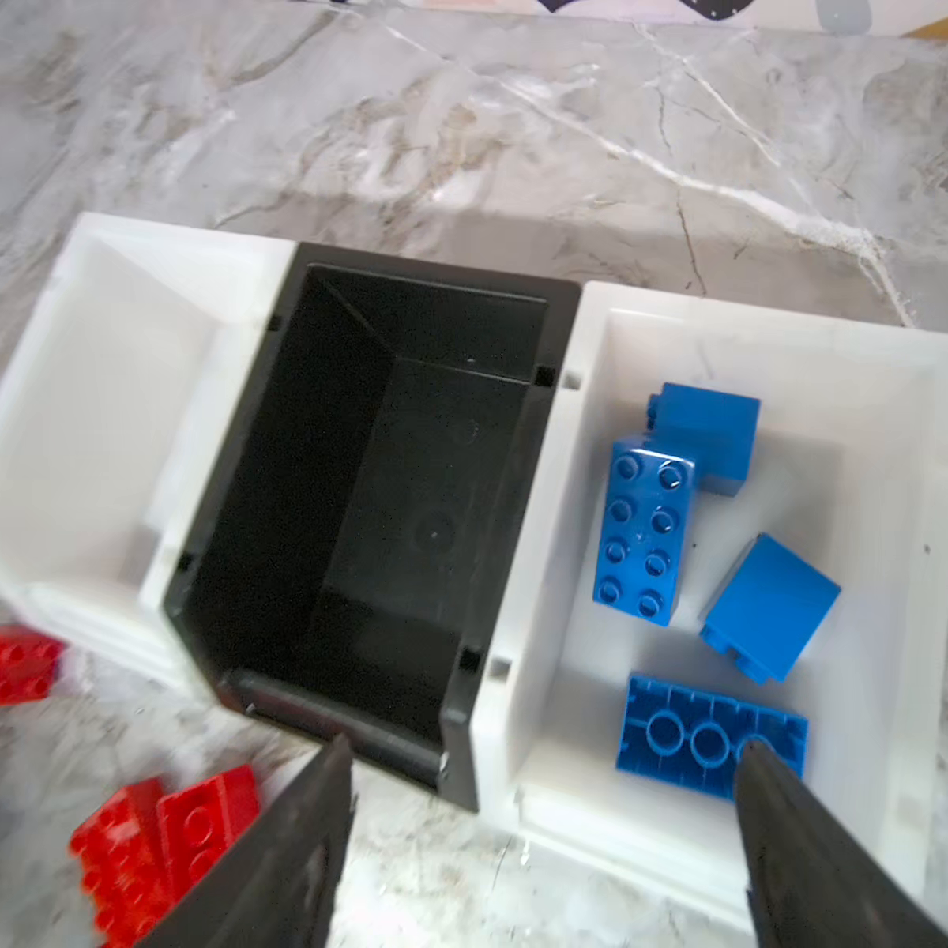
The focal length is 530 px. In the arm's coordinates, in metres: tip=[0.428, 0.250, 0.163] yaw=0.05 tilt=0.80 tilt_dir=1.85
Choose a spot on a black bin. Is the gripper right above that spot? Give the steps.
Black bin: pixel (343, 567)
Spot straight below the gripper: (612, 700)
Gap right in the image: about -0.128 m
Gap up in the image: about 0.055 m
Image right, in the arm's axes = (cos(yaw), sin(yaw)) = (cos(0.05), sin(0.05)) = (0.999, 0.050)
Image up, in the arm's axes = (-sin(yaw), cos(yaw)) = (-0.050, 0.999)
Move = gap right * image right + gap up * image up = -0.128 * (0.999, 0.050) + 0.055 * (-0.050, 0.999) = (-0.131, 0.049) m
New position = tip + move = (0.428, 0.250) + (-0.131, 0.049) = (0.297, 0.299) m
Length of the move = sqrt((-0.131)^2 + 0.049^2) = 0.140 m
Lined up (within 0.02 m)? 0.140 >= 0.02, so no
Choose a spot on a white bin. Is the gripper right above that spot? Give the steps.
White bin: pixel (853, 488)
Spot straight below the gripper: (612, 700)
Gap right in the image: about 0.099 m
Gap up in the image: about 0.075 m
Image right, in the arm's axes = (cos(yaw), sin(yaw)) = (cos(0.05), sin(0.05)) = (0.999, 0.050)
Image up, in the arm's axes = (-sin(yaw), cos(yaw)) = (-0.050, 0.999)
Move = gap right * image right + gap up * image up = 0.099 * (0.999, 0.050) + 0.075 * (-0.050, 0.999) = (0.095, 0.080) m
New position = tip + move = (0.428, 0.250) + (0.095, 0.080) = (0.523, 0.330) m
Length of the move = sqrt(0.095^2 + 0.080^2) = 0.124 m
Lined up (within 0.02 m)? 0.124 >= 0.02, so no
